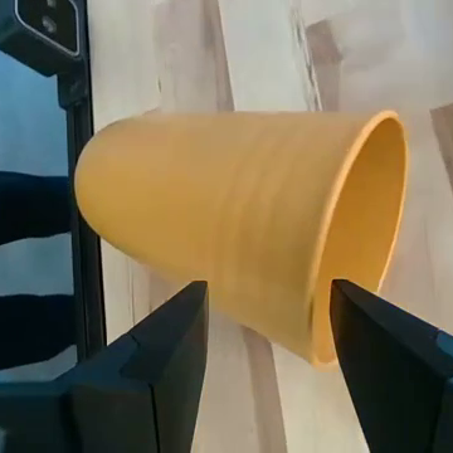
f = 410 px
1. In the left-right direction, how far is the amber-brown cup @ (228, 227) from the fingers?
Estimate: 0.012 m left.
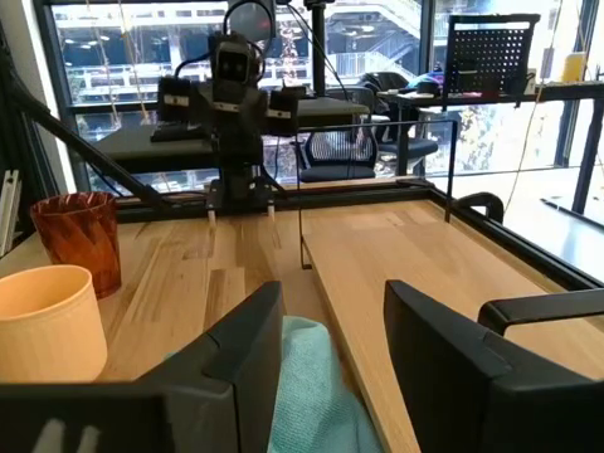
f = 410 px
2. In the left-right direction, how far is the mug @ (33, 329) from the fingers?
Estimate: 0.199 m left.
